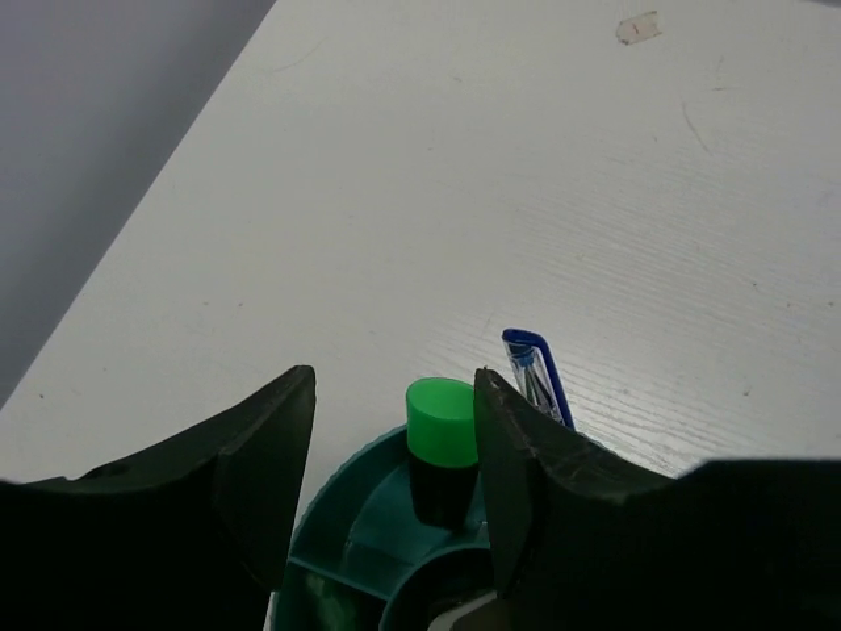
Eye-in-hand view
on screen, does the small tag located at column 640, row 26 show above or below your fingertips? Above
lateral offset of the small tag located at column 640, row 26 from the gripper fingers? Right: 6 inches
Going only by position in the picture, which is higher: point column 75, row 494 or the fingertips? The fingertips
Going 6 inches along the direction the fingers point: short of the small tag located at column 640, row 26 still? Yep
